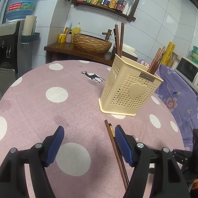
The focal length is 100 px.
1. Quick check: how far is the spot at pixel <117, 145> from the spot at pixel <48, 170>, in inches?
6.3in
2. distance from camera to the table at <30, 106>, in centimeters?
19.8cm
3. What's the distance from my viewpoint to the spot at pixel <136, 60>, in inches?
29.7in
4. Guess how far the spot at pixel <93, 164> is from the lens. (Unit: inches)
6.1in
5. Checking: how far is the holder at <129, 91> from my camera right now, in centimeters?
23.1cm
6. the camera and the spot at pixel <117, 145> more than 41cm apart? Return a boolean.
False
